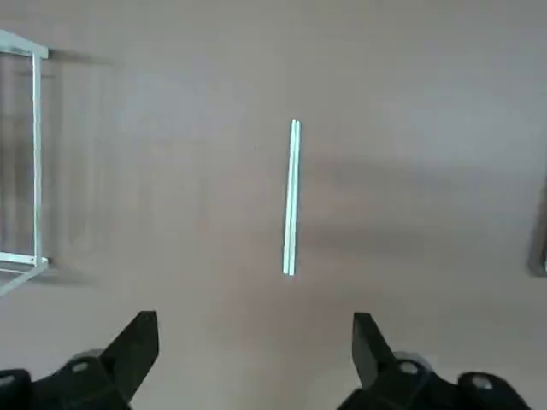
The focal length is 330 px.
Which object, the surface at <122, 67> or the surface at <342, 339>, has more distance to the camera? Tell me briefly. I'd go with the surface at <342, 339>.
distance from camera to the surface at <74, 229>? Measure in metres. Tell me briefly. 0.491 m from the camera.
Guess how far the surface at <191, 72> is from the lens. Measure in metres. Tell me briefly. The depth is 0.449 m.
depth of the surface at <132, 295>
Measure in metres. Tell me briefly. The depth is 0.513 m.
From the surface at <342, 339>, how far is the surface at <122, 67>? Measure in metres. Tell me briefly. I'd say 0.518 m.
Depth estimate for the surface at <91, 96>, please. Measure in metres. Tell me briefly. Its depth is about 0.453 m.
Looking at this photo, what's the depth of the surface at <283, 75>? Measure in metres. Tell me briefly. Approximately 0.451 m.
